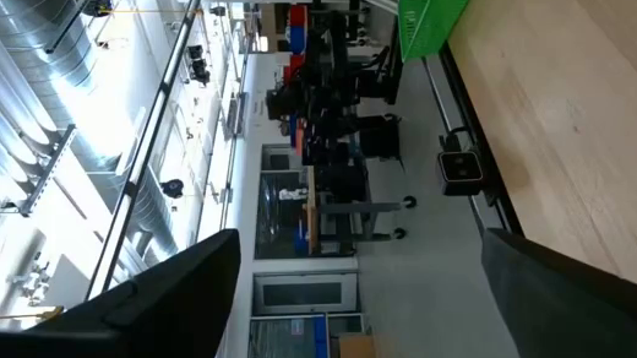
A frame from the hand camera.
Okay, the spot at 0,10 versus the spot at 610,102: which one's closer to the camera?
the spot at 610,102

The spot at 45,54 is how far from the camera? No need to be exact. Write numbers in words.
eight feet

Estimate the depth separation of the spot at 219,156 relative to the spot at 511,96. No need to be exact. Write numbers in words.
twelve feet

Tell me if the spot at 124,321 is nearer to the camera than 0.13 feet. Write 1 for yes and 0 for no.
0

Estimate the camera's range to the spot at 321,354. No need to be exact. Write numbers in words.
twelve feet

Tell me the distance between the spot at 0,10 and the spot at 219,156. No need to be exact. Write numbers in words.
seven feet

